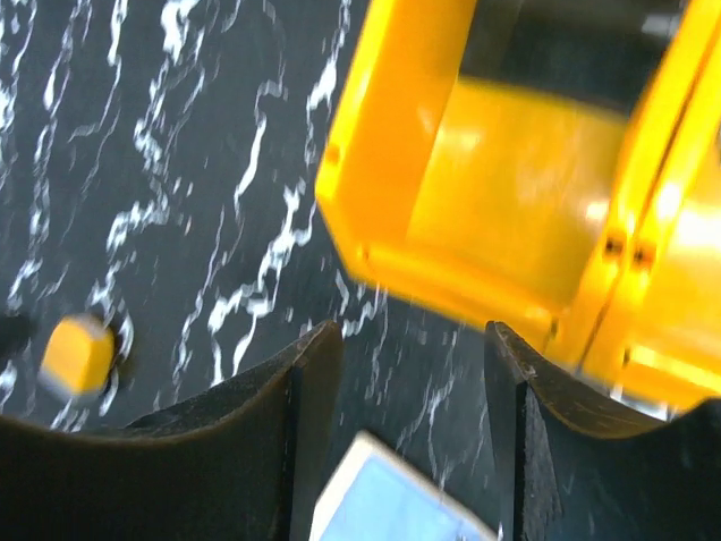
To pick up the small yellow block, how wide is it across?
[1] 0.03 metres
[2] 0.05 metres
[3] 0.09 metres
[2]
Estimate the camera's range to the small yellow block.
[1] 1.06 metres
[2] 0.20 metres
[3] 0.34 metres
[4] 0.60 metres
[3]
